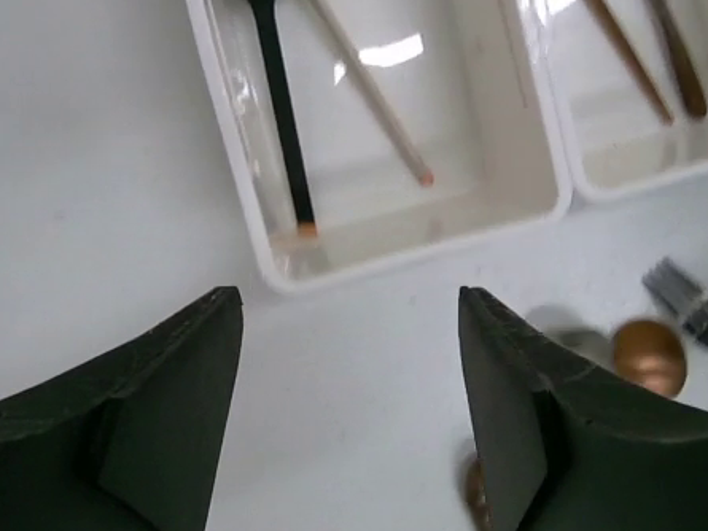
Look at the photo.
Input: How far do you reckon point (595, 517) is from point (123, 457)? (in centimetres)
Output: The actual distance between point (595, 517) and point (123, 457) is close to 5.8 centimetres.
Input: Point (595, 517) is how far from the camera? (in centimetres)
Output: Looking through the camera, point (595, 517) is about 6.2 centimetres away.
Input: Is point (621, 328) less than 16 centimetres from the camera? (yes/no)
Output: no
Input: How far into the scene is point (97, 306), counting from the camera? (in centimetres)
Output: Point (97, 306) has a depth from the camera of 36.2 centimetres.
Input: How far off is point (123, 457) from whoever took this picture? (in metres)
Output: Along the camera's viewing axis, point (123, 457) is 0.083 metres out.
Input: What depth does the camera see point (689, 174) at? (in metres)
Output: The distance between the lens and point (689, 174) is 0.278 metres.
